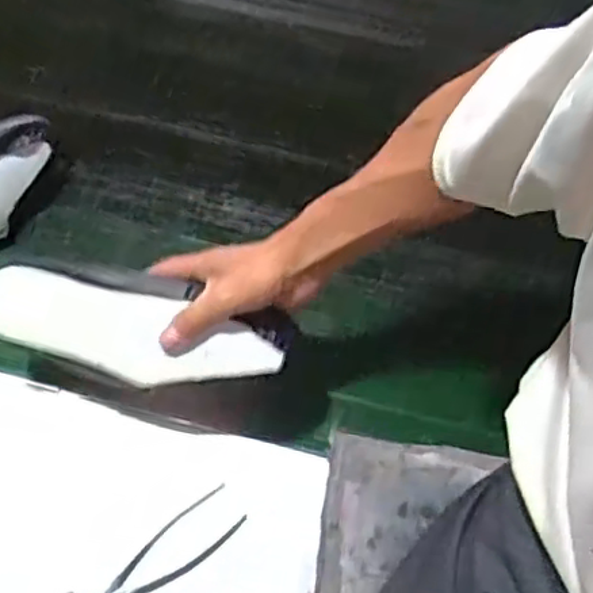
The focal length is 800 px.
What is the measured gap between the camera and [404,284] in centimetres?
83.2

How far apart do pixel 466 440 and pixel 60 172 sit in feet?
1.708

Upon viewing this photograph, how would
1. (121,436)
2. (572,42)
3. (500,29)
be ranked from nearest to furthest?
(572,42)
(121,436)
(500,29)

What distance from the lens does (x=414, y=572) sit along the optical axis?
0.610 metres

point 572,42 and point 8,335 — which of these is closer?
point 572,42

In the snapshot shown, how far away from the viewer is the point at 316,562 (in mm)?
704

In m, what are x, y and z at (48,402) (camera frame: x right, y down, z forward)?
(-0.232, 0.099, 0.749)

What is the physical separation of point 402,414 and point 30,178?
1.533ft

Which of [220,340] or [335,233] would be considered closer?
[335,233]

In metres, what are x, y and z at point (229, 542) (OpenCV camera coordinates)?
(-0.060, 0.220, 0.727)

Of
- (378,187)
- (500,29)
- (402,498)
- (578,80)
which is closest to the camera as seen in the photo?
(578,80)

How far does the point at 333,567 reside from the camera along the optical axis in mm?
687

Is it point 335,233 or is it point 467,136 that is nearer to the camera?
point 467,136

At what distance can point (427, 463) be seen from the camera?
0.689 metres

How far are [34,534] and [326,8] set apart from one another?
718 millimetres

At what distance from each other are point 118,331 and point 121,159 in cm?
28.9

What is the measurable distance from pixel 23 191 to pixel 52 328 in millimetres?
241

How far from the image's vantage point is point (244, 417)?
2.621 feet

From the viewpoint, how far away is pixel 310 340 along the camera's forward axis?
82.9 centimetres

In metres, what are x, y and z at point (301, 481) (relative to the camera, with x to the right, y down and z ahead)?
(0.004, 0.171, 0.749)

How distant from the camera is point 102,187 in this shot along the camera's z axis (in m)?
0.881

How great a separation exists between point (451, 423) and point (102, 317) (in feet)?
1.187

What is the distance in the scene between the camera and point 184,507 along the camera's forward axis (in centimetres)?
73.7
